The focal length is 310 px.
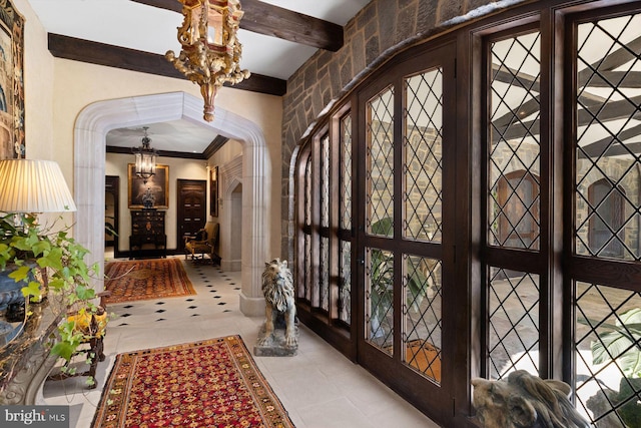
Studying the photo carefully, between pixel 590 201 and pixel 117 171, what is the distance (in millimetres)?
10254

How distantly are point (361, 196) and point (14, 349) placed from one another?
235 cm

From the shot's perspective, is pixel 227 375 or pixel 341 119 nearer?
pixel 227 375

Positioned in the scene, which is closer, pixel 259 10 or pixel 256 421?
pixel 256 421

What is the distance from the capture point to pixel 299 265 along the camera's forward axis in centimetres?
407

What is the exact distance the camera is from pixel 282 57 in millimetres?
3564

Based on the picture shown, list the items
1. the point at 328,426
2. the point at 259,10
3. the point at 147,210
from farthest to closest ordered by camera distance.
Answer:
the point at 147,210 > the point at 259,10 > the point at 328,426

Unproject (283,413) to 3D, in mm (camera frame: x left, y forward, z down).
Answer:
(253, 2168, 1377)

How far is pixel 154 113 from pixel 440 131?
3.24 metres

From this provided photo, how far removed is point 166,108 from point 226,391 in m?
3.15

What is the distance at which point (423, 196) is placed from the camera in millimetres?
2242

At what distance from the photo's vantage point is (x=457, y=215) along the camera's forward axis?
1.95m

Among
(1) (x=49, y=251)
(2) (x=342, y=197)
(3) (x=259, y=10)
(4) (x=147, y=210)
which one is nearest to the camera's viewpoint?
(1) (x=49, y=251)

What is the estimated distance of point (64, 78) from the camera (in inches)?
129

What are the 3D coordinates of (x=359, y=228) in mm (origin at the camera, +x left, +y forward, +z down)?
(-355, 2889, 129)

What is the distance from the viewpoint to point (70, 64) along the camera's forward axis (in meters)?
3.29

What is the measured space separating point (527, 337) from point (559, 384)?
1.40 m

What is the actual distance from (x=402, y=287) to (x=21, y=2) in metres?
3.76

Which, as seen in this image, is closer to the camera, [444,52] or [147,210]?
[444,52]

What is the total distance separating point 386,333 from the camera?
313 cm

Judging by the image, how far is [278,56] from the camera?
3543mm

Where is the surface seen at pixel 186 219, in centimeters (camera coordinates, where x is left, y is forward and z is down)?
(414, 973, 16)

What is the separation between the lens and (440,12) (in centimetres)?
190
